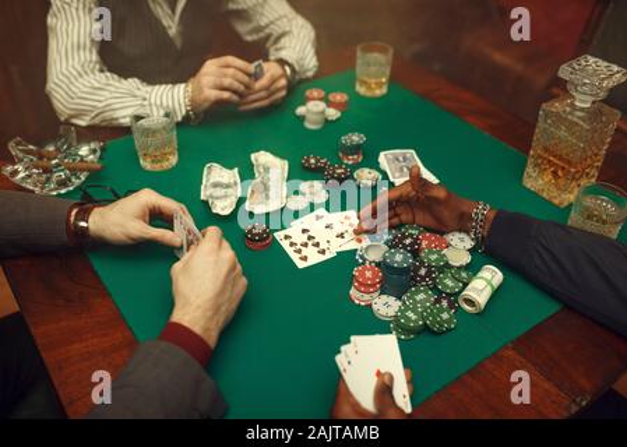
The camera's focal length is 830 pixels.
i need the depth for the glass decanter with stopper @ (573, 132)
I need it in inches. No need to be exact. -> That's 46 inches.
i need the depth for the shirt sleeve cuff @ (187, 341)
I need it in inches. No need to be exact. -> That's 37 inches.
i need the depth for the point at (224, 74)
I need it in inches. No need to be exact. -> That's 53 inches.
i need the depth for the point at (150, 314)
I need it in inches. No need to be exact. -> That's 40 inches.
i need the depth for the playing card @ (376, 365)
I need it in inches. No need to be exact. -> That's 38 inches.
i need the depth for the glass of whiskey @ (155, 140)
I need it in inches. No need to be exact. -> That's 49 inches.
